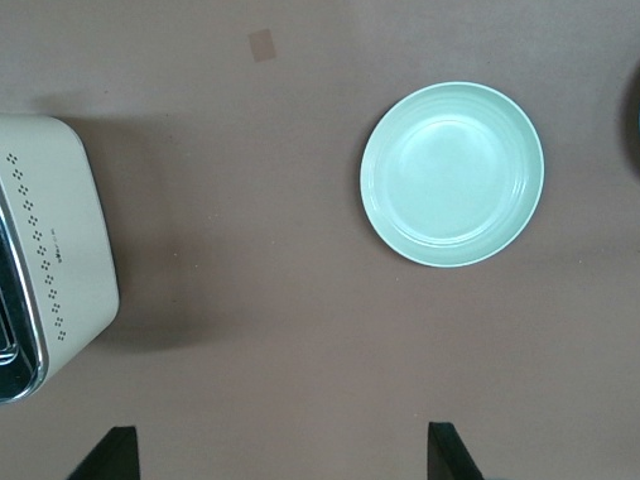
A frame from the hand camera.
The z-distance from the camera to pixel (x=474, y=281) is 579 mm.
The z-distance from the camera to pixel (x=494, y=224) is 555 mm.
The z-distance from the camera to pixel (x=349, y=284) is 579 mm.
